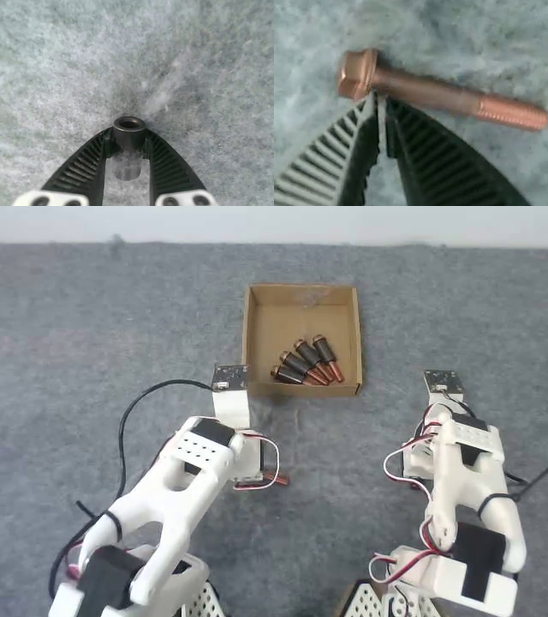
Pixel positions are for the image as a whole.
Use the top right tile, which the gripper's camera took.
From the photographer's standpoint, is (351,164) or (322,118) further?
(322,118)

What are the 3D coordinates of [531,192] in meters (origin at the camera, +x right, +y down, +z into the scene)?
(0.046, 0.034, 0.154)

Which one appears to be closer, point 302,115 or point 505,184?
point 505,184

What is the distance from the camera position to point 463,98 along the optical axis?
13.3cm

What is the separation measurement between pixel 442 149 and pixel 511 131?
4.9 centimetres

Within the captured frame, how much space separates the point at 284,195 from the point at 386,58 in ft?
0.182

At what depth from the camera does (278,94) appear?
0.135m

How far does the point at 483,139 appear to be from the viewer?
0.144 metres

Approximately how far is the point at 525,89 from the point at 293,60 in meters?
0.078

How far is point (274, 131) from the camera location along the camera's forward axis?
5.58 inches

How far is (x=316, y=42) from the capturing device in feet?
0.416

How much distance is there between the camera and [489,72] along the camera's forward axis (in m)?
0.132

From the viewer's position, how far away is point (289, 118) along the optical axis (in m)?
0.139

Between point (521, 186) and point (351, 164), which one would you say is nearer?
point (351, 164)

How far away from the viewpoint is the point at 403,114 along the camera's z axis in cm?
11.8

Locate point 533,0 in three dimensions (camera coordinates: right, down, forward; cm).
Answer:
(3.8, -3.2, 12.0)

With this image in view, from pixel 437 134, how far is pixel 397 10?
4.2cm

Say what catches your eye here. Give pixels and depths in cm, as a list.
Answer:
- loose bolt (437, 96): 13.2 cm
